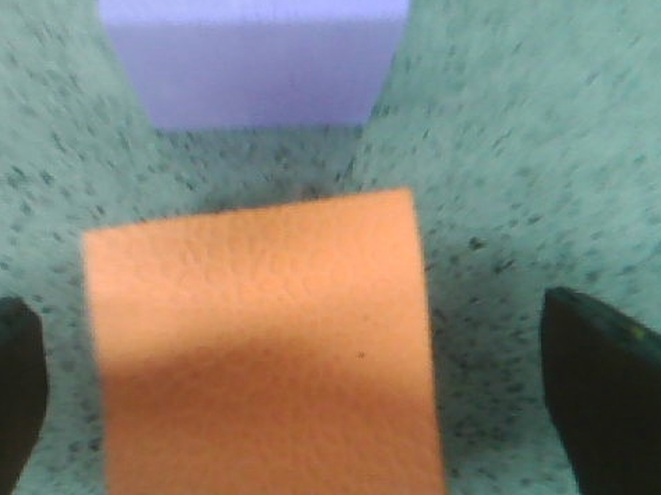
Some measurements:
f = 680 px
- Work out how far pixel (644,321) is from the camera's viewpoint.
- 18.7 cm.
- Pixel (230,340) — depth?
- 11.7 cm.
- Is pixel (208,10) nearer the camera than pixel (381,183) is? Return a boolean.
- True
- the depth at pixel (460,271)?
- 18.5 cm.
